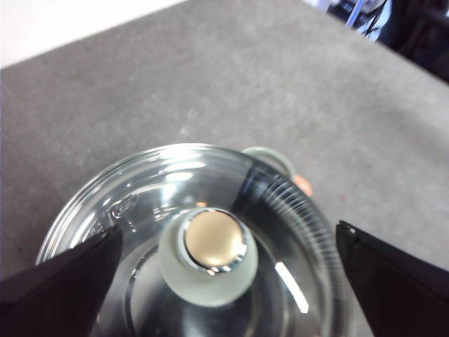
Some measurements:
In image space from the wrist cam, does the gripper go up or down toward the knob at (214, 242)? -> down
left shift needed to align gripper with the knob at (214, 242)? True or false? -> true
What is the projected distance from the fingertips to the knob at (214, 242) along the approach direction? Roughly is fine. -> 6 centimeters
